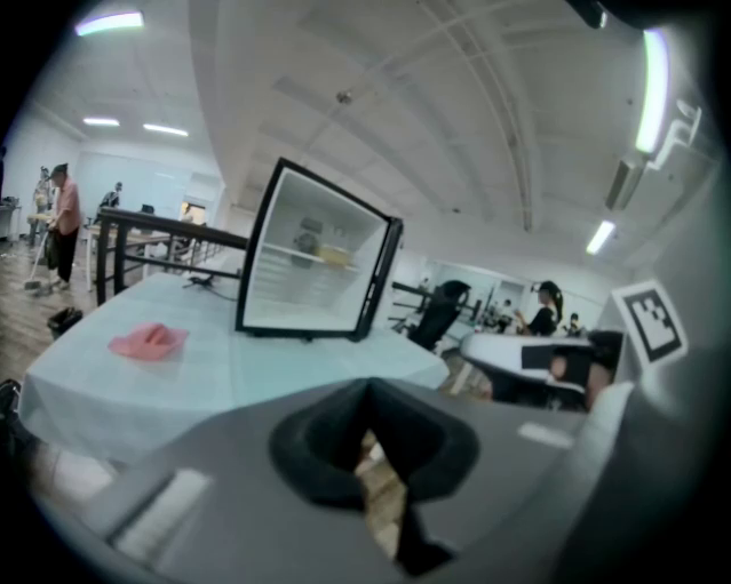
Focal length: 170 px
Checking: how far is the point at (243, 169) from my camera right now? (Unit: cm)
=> 292.7 centimeters.
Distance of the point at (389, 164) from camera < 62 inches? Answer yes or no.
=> No.
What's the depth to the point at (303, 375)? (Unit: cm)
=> 35.5 centimeters.
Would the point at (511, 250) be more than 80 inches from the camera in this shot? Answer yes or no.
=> Yes.
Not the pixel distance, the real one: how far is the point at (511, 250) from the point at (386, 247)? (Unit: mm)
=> 4503 millimeters.
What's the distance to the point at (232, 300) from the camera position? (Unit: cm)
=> 59.6 centimeters.
